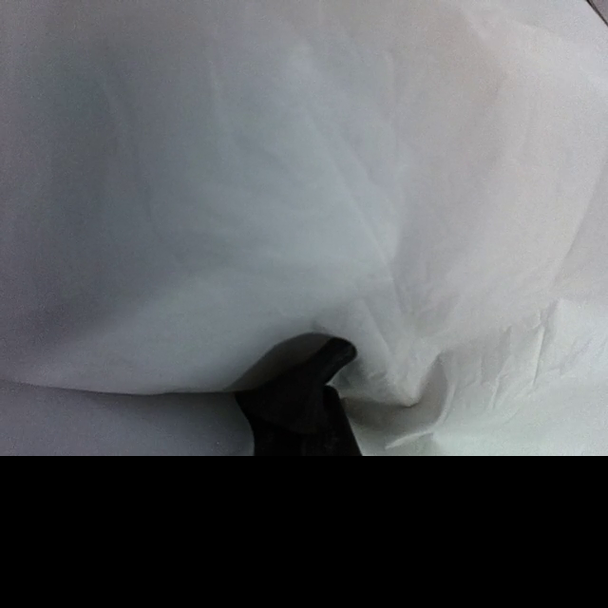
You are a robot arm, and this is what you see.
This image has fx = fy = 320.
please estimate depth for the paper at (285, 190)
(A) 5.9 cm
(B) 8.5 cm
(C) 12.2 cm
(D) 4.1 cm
B
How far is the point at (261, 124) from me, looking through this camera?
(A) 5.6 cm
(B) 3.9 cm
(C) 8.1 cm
C
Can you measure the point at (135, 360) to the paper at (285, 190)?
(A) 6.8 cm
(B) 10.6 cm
A
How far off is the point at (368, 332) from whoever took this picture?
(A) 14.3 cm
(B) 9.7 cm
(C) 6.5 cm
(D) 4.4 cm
B
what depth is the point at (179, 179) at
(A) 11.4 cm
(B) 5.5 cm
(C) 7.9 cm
C
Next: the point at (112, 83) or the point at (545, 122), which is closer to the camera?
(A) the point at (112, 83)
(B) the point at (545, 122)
A
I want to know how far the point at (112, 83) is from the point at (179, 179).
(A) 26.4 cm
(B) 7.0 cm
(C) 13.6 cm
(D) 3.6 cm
D
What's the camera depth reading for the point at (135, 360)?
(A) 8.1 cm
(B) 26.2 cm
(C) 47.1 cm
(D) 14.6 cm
A
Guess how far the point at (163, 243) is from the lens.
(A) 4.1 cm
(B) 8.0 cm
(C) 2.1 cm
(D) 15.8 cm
B
